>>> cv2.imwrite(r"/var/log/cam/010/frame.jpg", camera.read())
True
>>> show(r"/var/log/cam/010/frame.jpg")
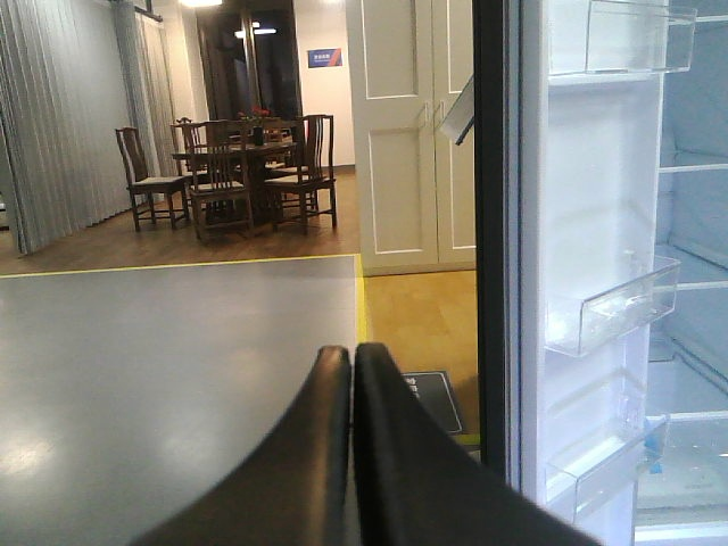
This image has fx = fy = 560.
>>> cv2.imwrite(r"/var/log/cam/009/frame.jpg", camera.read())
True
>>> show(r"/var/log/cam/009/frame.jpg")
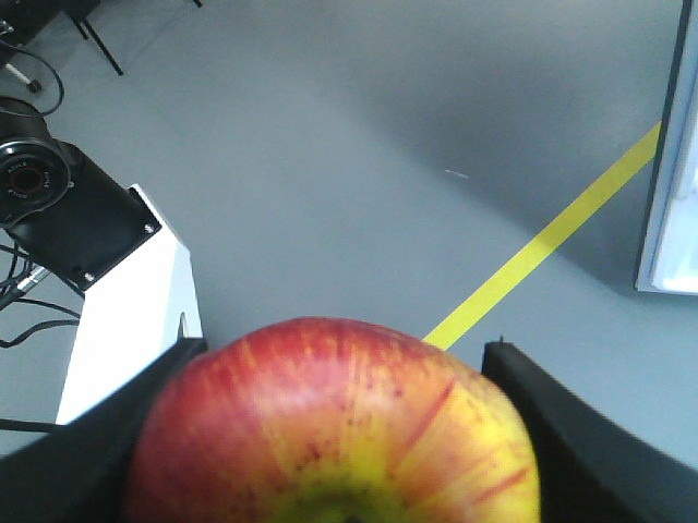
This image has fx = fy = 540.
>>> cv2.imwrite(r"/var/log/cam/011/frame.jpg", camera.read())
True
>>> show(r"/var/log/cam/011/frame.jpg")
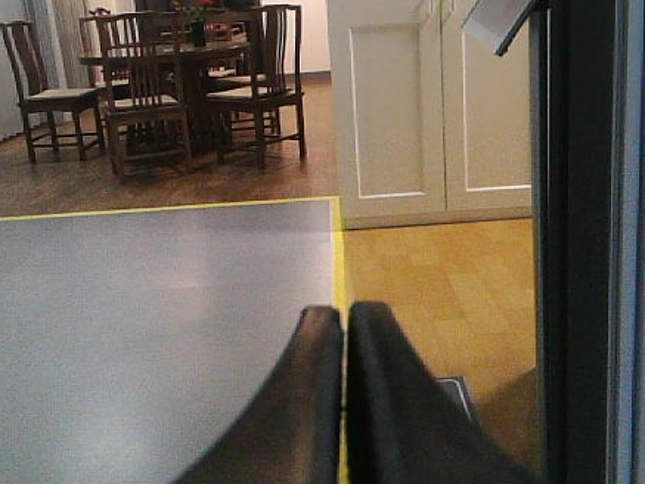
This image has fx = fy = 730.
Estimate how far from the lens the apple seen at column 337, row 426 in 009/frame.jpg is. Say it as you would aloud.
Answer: eight centimetres
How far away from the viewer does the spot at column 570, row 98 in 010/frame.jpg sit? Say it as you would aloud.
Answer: eighty centimetres
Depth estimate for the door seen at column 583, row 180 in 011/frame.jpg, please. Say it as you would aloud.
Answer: fifty-five centimetres
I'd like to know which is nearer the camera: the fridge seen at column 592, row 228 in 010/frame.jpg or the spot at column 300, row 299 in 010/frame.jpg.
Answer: the fridge seen at column 592, row 228 in 010/frame.jpg
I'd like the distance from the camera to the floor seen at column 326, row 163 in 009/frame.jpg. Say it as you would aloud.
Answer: one hundred sixty centimetres
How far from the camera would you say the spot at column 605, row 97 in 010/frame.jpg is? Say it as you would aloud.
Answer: eighty-five centimetres
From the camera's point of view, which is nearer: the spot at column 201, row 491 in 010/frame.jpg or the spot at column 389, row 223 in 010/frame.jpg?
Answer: the spot at column 201, row 491 in 010/frame.jpg
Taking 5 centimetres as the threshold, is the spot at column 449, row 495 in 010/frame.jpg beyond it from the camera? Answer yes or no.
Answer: yes
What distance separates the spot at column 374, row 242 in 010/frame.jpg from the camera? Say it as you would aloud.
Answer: three hundred eighty-three centimetres
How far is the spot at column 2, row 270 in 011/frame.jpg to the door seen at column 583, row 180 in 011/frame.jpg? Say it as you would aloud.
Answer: three hundred seventeen centimetres
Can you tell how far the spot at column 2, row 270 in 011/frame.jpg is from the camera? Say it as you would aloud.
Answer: three hundred twenty-nine centimetres
